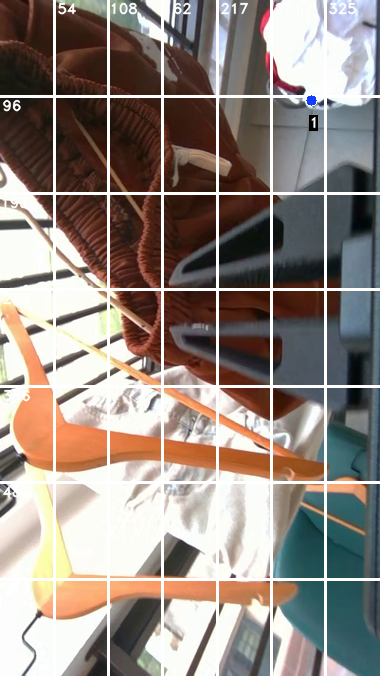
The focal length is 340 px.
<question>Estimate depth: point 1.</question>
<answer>37.8 in</answer>
